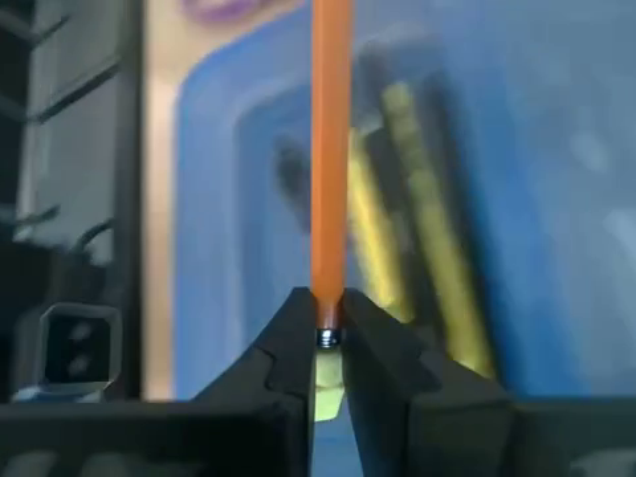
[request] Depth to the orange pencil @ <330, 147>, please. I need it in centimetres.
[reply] 9.6 centimetres
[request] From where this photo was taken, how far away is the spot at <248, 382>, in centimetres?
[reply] 5.9 centimetres
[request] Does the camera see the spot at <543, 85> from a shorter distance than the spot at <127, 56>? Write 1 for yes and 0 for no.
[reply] 1
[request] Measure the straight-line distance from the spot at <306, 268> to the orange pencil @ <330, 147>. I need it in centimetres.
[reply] 11.8 centimetres
